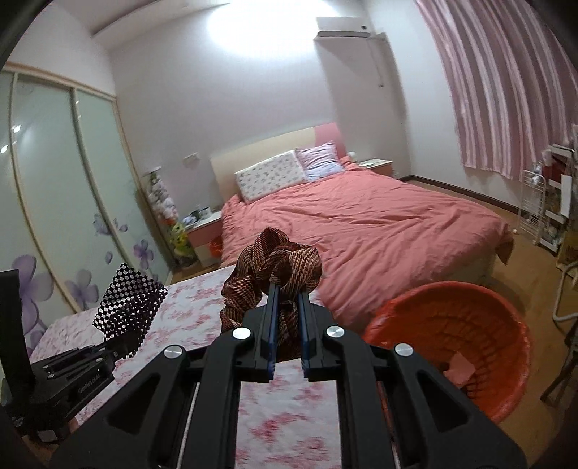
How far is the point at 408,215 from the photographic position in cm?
108.8

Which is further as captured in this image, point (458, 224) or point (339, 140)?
point (339, 140)

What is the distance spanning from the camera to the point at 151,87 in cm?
175.4

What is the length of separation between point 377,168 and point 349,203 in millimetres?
1159

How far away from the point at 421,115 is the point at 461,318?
2.891 meters

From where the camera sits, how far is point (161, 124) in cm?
195.5

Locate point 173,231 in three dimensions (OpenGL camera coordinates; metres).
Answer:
(-1.250, 0.040, -2.175)

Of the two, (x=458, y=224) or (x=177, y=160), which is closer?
(x=458, y=224)

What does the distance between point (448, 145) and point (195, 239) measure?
10.039ft

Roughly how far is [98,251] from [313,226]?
153.4 cm

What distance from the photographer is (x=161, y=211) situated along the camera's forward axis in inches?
82.21

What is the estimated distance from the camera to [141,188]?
2061 millimetres

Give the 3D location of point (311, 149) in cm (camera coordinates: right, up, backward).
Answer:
(23.3, 93.2, -232.8)

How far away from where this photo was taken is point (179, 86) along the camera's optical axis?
1.852m

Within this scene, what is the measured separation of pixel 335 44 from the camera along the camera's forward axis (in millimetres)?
2041

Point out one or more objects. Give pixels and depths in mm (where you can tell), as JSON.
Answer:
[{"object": "bunched brown patterned scrunchie", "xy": [275, 267]}, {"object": "orange basket", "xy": [469, 325], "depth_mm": 299}]

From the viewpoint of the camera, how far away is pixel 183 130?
2050 millimetres
